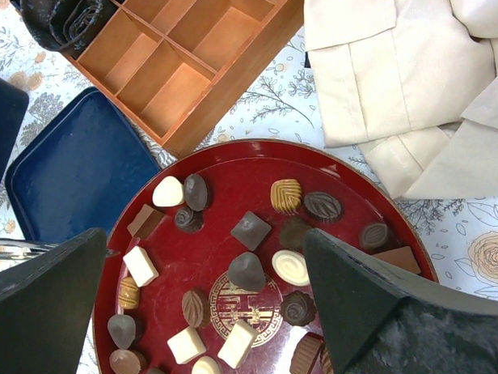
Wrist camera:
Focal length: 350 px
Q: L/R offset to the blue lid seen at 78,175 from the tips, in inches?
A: 6.2in left
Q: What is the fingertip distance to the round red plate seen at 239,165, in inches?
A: Approx. 8.1in
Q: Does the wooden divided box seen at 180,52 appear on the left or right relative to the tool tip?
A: Left
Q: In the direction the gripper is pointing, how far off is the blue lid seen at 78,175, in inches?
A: Approx. 8.3in
